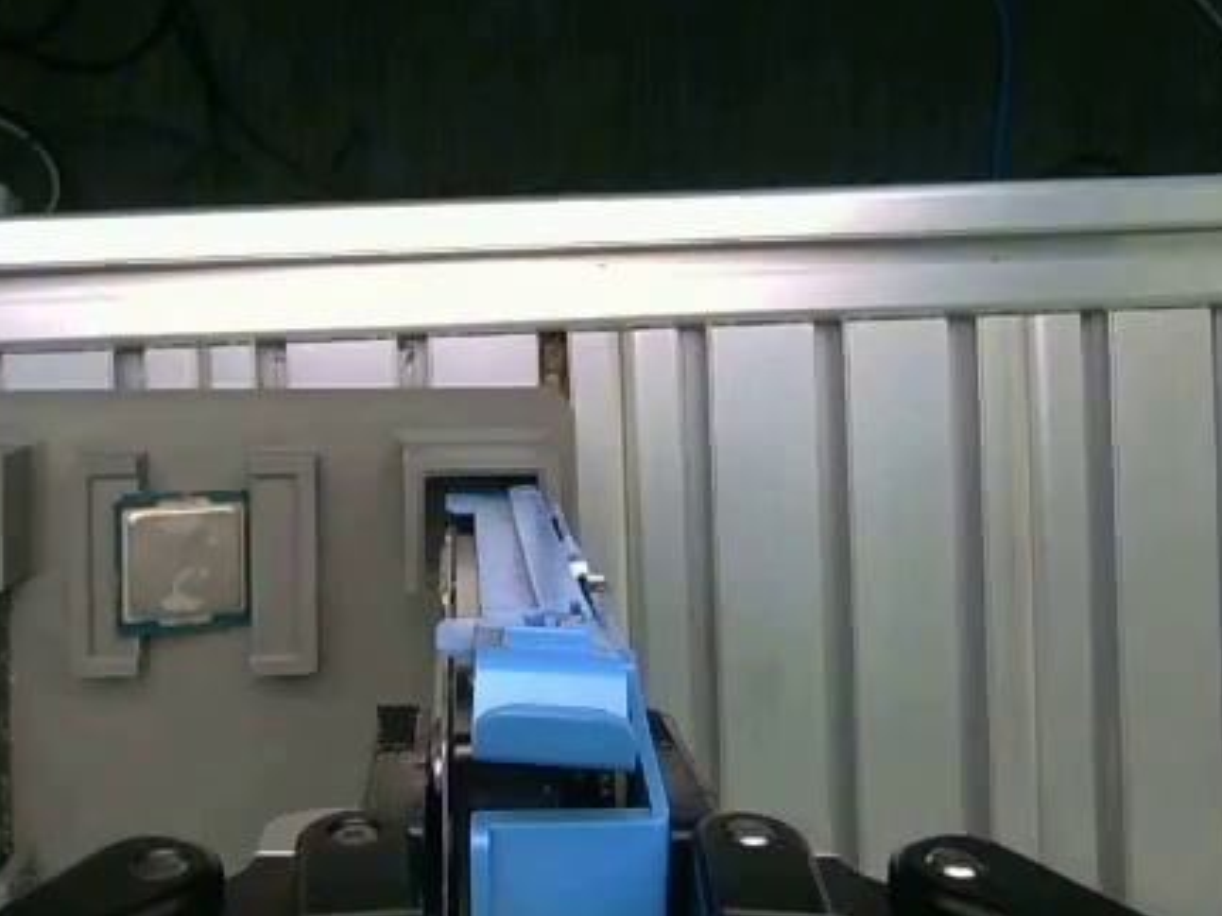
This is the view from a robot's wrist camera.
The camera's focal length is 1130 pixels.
I'm about to grab the square silver processor chip. How wide is it (centimeters)? Roughly is fine. approx. 3 cm
